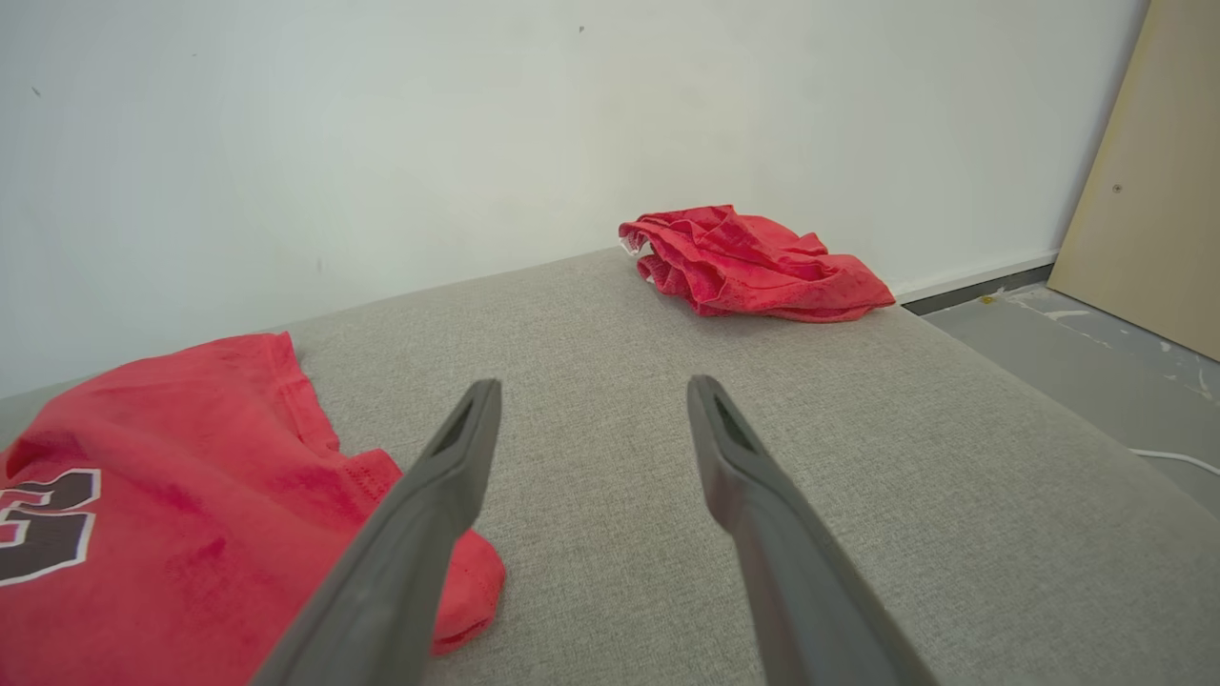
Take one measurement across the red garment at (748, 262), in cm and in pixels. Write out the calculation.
Real size ≈ 16.3 cm
Edges: (644, 257), (867, 269)
Apparent size = sqrt((867 - 644)^2 + (269 - 257)^2) = 223 px
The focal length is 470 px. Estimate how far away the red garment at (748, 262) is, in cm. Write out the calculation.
Depth = focal length * real size / apparent size = 470 * 16.3 / 223 = 34.4 cm
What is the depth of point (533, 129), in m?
0.574
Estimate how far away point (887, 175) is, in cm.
74.6
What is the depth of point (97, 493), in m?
0.210
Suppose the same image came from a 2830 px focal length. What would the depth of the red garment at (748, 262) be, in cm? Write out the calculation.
Depth = focal length * real size / apparent size = 2830 * 16.3 / 223 = 206.9 cm
